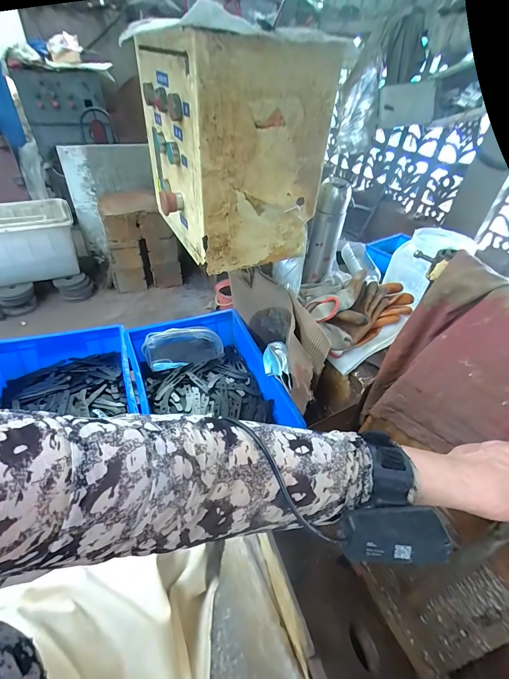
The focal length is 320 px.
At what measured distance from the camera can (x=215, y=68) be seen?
36.8cm

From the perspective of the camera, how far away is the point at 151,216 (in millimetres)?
1989

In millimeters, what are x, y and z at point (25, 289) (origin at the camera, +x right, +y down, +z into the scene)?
(-1384, -302, 1928)

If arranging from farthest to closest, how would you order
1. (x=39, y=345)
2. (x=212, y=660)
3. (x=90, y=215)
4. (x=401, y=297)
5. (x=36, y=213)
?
(x=90, y=215)
(x=36, y=213)
(x=39, y=345)
(x=401, y=297)
(x=212, y=660)

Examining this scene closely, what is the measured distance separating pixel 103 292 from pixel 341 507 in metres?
2.258

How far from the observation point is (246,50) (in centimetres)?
37.2

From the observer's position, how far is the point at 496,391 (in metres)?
0.378

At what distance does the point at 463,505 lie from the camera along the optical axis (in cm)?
26.7

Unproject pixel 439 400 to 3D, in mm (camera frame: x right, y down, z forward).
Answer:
(241, 79, 416)

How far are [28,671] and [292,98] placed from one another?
588 millimetres

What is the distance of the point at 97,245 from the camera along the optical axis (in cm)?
231.7

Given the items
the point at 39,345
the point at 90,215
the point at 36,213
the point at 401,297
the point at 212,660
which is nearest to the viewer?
the point at 212,660

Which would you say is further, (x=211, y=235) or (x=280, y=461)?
(x=211, y=235)

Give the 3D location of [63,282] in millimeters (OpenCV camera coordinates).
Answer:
(-1213, -360, 2024)

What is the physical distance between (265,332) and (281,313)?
114 mm

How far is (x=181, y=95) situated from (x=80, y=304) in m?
2.029

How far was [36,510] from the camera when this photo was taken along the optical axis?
0.150 metres

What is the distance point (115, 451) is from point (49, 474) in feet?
0.109

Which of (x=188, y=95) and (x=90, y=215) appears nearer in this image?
(x=188, y=95)

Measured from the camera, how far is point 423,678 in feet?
1.377

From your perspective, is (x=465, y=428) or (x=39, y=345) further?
(x=39, y=345)

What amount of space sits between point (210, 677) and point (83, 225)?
8.134 ft

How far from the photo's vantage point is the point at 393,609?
451 mm
